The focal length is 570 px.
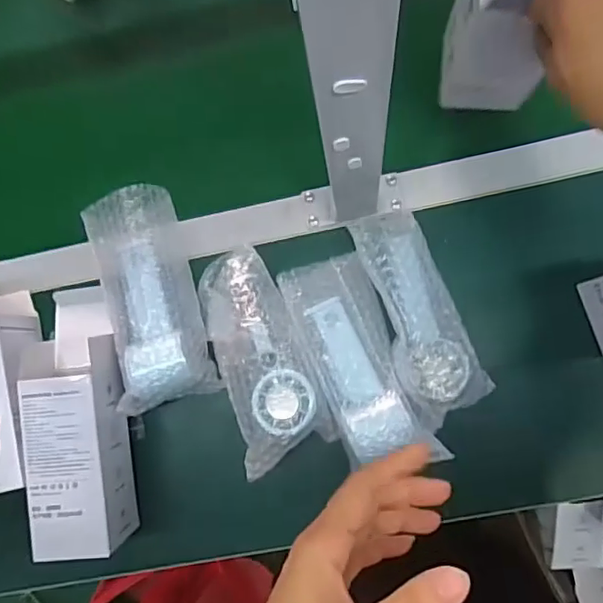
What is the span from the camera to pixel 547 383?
571mm

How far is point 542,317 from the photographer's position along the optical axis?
577 millimetres

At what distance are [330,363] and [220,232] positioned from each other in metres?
0.170

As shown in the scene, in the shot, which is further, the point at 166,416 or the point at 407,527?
the point at 166,416

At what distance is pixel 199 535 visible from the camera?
58.8 cm

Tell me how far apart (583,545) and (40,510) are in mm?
622

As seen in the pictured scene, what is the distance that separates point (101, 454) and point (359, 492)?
29.5 centimetres

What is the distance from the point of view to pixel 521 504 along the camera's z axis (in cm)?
56.3

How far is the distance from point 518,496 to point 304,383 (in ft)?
0.835

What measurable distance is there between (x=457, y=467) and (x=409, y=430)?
15.3 cm

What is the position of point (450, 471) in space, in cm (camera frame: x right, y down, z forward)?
(15.7, 18.0, 60.0)

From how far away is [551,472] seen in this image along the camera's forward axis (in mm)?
558

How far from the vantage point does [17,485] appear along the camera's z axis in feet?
1.695

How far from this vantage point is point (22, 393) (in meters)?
0.505

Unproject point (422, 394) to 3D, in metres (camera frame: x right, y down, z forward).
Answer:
(0.104, 0.080, 0.488)

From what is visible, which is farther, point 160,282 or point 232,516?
point 232,516

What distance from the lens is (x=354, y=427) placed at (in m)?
0.495

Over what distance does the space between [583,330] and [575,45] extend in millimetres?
312

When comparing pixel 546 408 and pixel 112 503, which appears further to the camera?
pixel 546 408

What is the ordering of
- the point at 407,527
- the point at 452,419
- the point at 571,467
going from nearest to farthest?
the point at 407,527 → the point at 571,467 → the point at 452,419

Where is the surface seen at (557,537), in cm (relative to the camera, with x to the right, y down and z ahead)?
(31.2, 28.9, 69.4)

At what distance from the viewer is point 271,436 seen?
1.640ft

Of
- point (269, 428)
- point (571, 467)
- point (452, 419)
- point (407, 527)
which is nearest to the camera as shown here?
point (407, 527)
